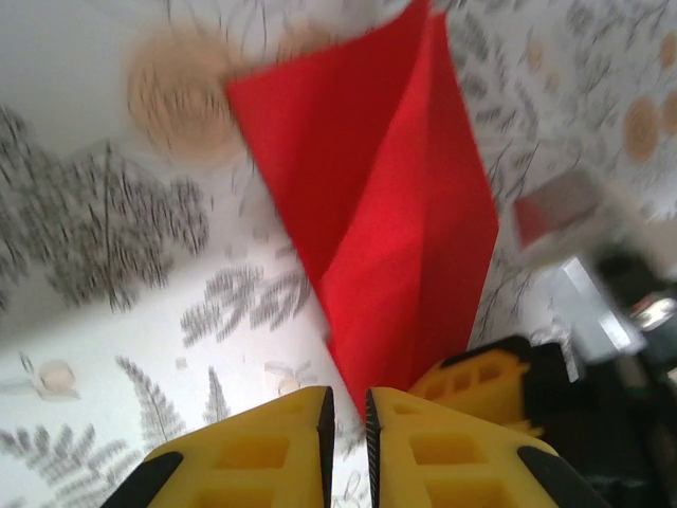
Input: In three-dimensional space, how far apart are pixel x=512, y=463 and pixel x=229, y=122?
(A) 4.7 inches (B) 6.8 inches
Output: (A)
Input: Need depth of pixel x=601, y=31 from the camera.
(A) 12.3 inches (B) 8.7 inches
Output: (B)
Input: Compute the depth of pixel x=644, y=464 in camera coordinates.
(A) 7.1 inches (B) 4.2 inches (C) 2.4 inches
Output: (B)
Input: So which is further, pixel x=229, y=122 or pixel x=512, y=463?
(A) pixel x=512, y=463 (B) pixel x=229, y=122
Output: (B)
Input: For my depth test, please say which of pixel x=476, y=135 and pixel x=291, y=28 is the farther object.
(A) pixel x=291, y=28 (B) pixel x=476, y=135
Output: (B)
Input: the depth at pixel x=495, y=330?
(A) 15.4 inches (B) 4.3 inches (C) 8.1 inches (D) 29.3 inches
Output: (C)
